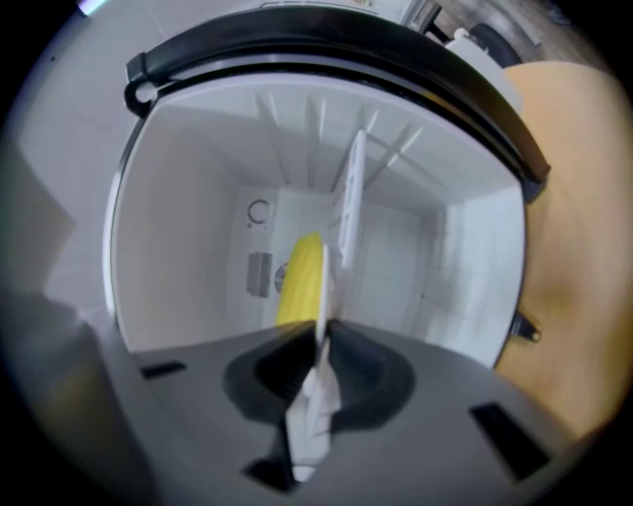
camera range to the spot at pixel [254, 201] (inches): 10.3
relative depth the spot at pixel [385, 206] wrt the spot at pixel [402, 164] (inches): 5.4
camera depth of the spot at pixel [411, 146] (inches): 4.1
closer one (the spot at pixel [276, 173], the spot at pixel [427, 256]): spot at pixel [276, 173]
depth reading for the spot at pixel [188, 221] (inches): 5.7
